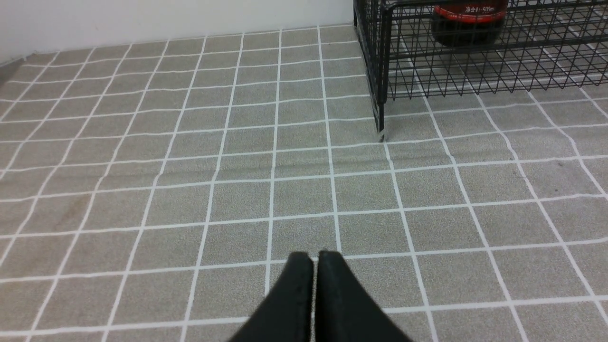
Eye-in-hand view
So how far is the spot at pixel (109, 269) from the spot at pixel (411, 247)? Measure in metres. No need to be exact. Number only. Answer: 0.20
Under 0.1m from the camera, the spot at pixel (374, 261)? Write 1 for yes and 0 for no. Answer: 0
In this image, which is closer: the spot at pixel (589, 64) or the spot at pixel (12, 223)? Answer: spot at pixel (12, 223)
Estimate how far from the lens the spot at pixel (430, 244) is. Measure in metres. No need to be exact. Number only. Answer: 0.29
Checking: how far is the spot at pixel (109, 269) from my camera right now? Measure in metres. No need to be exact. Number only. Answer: 0.29
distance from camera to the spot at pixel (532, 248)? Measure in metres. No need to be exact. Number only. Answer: 0.28
